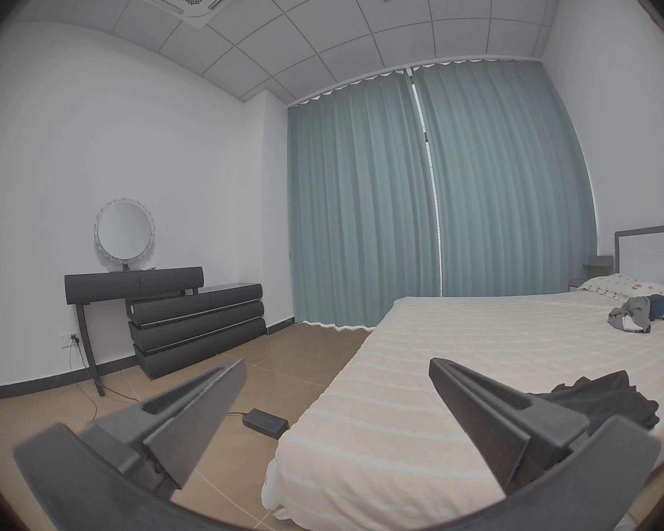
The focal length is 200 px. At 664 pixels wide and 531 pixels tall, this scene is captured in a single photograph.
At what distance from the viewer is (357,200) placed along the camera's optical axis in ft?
6.691

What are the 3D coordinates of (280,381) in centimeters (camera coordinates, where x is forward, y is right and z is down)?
(117.0, -33.1, 74.9)

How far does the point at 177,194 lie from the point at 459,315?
7.667 feet

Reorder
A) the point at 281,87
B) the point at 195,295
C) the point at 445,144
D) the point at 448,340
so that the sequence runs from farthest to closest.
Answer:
1. the point at 281,87
2. the point at 445,144
3. the point at 195,295
4. the point at 448,340

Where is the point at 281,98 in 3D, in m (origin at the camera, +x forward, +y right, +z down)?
(2.166, -0.683, -2.222)

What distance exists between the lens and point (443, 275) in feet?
5.561

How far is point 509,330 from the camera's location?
2.107 feet

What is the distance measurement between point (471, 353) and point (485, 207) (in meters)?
1.545

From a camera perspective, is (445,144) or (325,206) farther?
(325,206)

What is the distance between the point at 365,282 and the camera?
2.060 meters

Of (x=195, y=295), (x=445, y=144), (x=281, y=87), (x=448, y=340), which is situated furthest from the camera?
(x=281, y=87)

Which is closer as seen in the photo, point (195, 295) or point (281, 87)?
point (195, 295)

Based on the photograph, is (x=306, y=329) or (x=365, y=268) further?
(x=306, y=329)

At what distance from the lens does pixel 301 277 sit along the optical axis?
7.791 feet

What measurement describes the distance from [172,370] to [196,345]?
267mm

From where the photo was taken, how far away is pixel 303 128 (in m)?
2.259

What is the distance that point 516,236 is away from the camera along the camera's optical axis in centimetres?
137.8

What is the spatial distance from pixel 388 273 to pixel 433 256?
18.31 inches

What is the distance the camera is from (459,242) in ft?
5.311

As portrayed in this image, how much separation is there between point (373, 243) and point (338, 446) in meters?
1.846

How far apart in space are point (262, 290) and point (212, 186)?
1.211 meters

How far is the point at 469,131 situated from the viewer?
4.830ft

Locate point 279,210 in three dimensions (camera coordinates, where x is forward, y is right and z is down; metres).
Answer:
(2.253, -0.614, -0.633)
